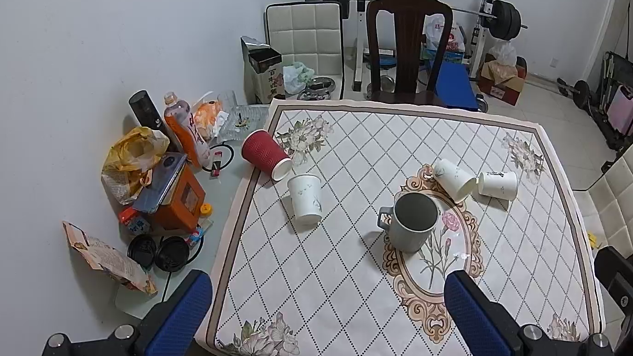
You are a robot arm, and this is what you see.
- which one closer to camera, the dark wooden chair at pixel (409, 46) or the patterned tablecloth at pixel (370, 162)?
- Pretty sure it's the patterned tablecloth.
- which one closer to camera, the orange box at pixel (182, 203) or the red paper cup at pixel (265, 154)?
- Pretty sure it's the orange box.
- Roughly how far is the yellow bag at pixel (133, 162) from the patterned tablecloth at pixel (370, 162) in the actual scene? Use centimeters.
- My estimate is 55.3 centimeters.
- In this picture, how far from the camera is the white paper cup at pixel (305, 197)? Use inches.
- Approximately 22.1 inches.
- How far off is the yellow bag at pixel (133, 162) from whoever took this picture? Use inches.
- Looks like 20.0 inches.
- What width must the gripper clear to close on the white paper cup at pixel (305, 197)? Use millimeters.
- Best guess: 57 millimeters.
